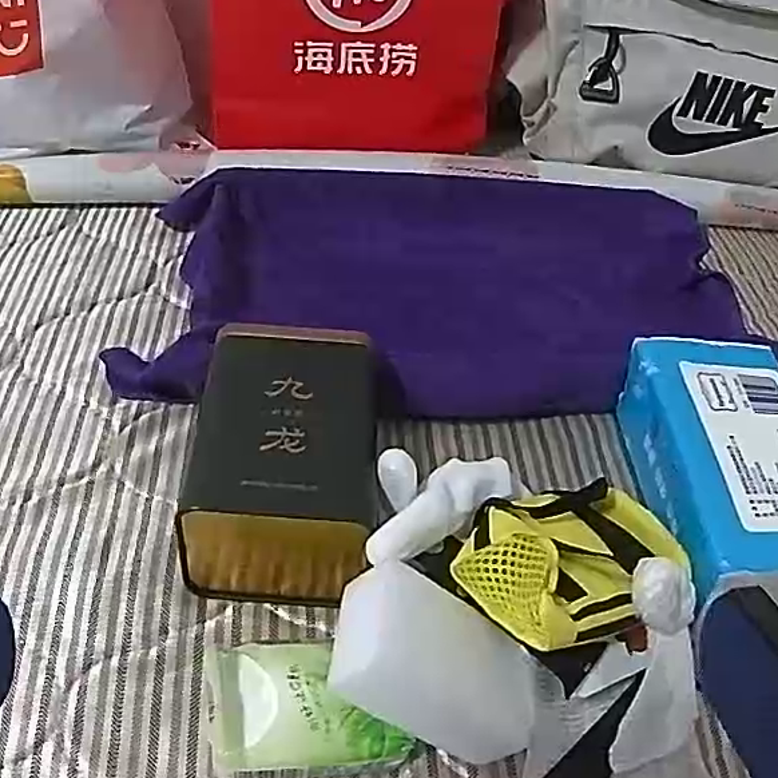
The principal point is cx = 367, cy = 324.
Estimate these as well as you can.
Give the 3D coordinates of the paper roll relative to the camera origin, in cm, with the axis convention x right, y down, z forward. (35.6, -13.0, 63.2)
